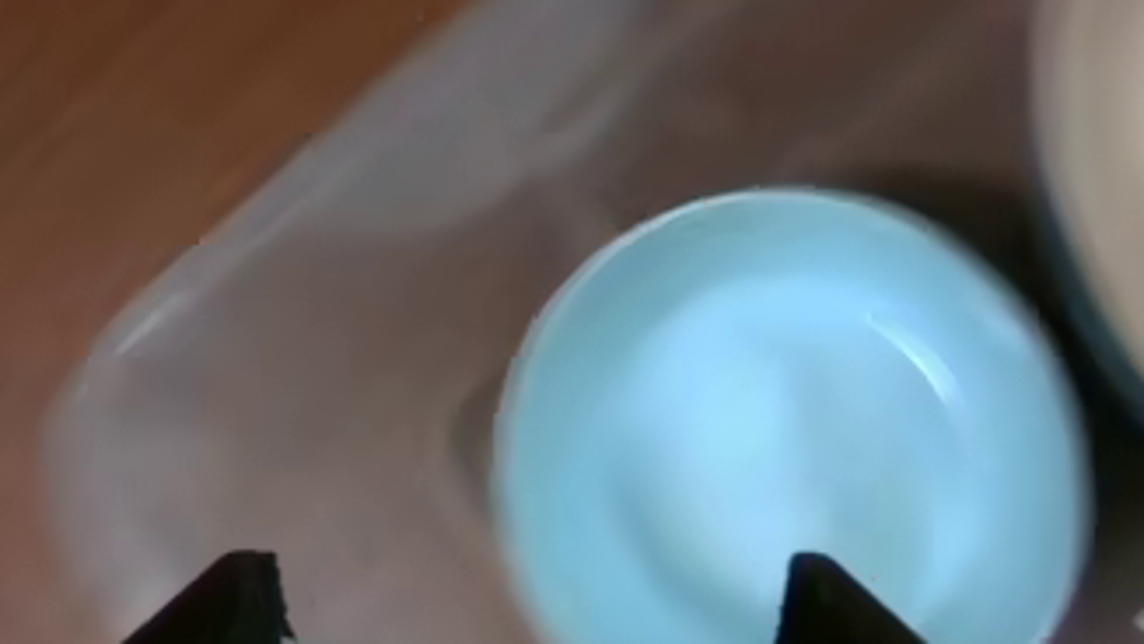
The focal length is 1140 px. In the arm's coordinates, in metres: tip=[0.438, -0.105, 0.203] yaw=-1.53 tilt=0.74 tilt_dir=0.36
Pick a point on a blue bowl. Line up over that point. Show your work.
Blue bowl: pixel (788, 463)
Where the gripper would land: (745, 526)
Offset right in the image ≈ 0.011 m
Offset up in the image ≈ 0.015 m
Image right, in the arm's axes = (cos(yaw), sin(yaw)) = (cos(-1.53), sin(-1.53)) = (0.041, -0.999)
Image up, in the arm's axes = (-sin(yaw), cos(yaw)) = (0.999, 0.041)
Move = offset right × image right + offset up × image up = 0.011 × (0.041, -0.999) + 0.015 × (0.999, 0.041) = (0.015, -0.010) m
New position = tip + move = (0.438, -0.105) + (0.015, -0.010) = (0.453, -0.115) m
Length of the move = √(0.015² + (-0.010)²) = 0.018 m
Lined up to begin with (within 0.02 m)? 0.018 < 0.02, so yes
